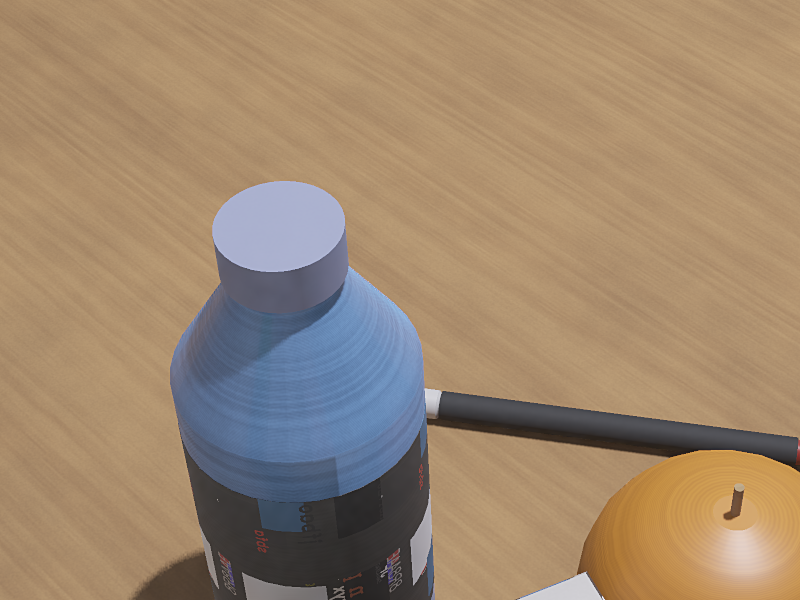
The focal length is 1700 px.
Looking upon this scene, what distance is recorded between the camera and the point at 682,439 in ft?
1.702

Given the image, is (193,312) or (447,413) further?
(193,312)

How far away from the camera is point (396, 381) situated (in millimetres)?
402

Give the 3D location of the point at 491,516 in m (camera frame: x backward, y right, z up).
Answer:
(-0.511, 0.028, -0.065)

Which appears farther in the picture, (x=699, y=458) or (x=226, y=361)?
(x=699, y=458)

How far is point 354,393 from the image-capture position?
1.290 feet

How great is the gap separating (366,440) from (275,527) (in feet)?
0.115

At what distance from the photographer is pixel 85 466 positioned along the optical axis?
531 millimetres

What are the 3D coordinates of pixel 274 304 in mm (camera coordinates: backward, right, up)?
(-379, -28, -1)

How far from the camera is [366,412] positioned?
395 mm

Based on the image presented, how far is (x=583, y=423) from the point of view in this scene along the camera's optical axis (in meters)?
0.524

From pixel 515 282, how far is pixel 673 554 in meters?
0.179

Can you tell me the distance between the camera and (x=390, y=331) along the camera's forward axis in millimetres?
404

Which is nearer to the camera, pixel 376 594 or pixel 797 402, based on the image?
pixel 376 594

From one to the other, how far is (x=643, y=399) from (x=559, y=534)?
60 millimetres

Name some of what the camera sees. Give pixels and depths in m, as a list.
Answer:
- bottle (303, 413): 0.390 m

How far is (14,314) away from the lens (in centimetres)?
58.0

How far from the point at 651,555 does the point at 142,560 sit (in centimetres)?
16.3
